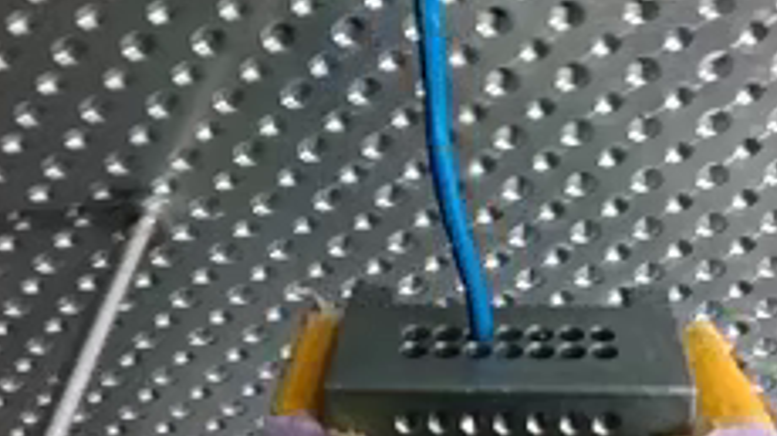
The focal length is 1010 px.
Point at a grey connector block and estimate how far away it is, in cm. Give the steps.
Position in the image: (575, 390)
Edges: (329, 370), (690, 379)
Apparent size = sqrt((690 - 329)^2 + (379 - 370)^2) = 361 px
True size: about 4.0 cm
Depth = focal length * true size / apparent size = 1010 * 4.0 / 361 = 11.2 cm
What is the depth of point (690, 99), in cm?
29.3
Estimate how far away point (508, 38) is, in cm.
28.1
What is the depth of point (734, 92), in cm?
29.0
